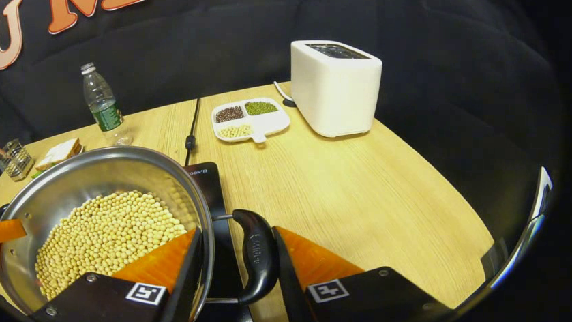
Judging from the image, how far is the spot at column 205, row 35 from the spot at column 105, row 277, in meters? ~0.639 m.
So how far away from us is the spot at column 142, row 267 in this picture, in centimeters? ~7.9 cm.
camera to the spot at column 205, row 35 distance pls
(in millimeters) ~481 mm.
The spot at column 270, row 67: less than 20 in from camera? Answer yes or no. No.
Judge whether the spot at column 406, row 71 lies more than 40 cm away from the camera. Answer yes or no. Yes.
